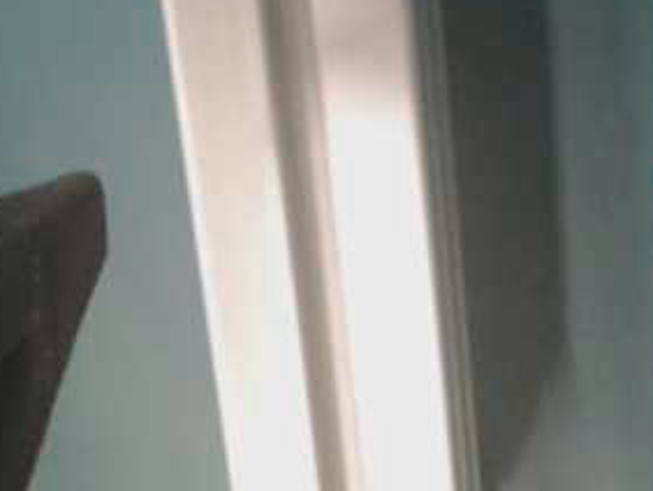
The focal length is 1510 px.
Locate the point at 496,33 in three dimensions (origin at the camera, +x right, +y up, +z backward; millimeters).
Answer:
(26, 32, -225)

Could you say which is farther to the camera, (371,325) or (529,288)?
(529,288)

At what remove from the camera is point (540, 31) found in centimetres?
22.4

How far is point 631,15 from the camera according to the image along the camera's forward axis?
22.2 centimetres

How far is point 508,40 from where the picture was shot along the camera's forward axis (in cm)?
22.6

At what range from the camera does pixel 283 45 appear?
169 mm

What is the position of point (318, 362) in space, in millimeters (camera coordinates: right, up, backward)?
(-1, -14, -184)

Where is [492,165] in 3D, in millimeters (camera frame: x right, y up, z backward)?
(26, 12, -234)

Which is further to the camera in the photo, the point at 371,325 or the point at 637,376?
the point at 637,376

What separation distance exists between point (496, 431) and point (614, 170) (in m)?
0.050

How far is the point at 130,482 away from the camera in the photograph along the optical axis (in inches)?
10.26

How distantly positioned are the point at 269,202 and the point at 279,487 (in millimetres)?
39

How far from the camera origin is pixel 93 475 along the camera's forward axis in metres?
0.260

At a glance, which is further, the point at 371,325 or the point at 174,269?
the point at 174,269

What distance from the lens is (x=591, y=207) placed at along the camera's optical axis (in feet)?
0.770

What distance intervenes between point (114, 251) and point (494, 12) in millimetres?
72

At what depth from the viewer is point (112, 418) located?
10.07 inches

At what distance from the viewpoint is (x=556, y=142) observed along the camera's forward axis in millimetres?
231

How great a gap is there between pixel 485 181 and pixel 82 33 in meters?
0.066
